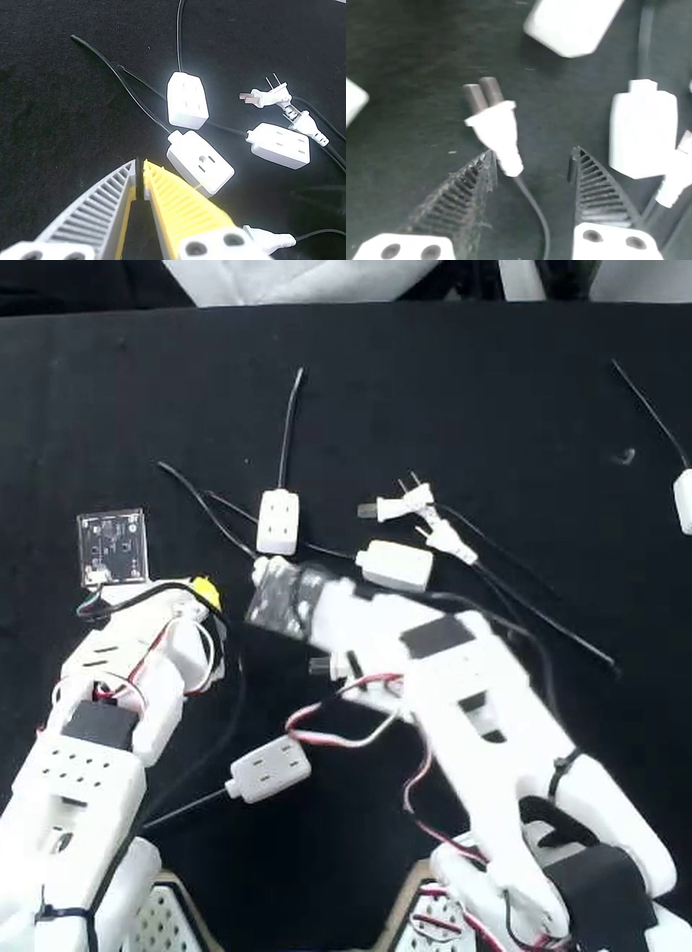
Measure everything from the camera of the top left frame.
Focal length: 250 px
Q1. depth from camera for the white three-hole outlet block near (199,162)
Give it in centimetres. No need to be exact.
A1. 18 cm

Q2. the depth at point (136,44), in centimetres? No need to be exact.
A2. 24 cm

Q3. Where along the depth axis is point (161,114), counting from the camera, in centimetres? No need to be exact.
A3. 21 cm

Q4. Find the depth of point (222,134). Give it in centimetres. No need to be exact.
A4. 22 cm

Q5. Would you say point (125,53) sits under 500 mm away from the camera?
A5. yep

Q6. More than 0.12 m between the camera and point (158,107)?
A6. yep

